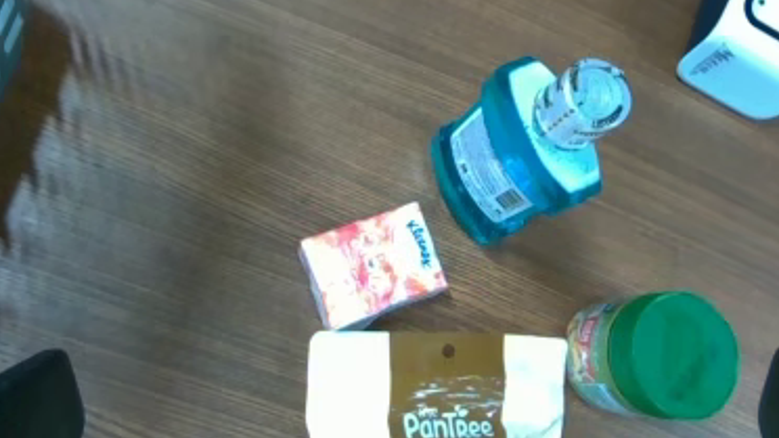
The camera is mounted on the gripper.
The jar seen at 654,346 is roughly 6 centimeters across.
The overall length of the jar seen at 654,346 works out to 9 centimeters.
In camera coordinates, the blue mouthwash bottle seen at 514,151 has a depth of 32 centimeters.
